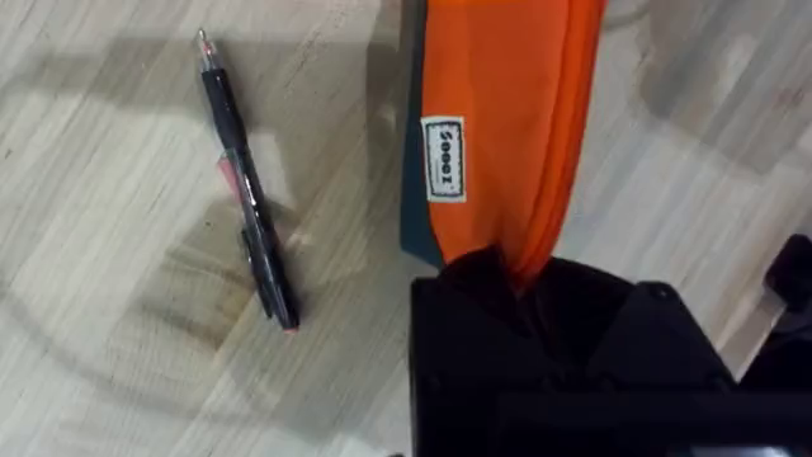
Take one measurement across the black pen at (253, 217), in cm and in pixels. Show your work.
True size ≈ 14.8 cm
Edge pixels: (199, 29), (287, 332)
Size in the image = √((287 − 199)² + (332 − 29)²) = 316 px
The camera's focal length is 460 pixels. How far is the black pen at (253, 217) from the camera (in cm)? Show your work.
Depth = focal length × true size ÷ size in the image = 460 × 14.8 ÷ 316 = 21.5 cm
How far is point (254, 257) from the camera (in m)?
0.225
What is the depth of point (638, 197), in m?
0.301
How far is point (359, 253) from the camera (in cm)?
24.9
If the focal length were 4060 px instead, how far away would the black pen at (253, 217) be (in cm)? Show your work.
Depth = focal length × true size ÷ size in the image = 4060 × 14.8 ÷ 316 = 190.2 cm
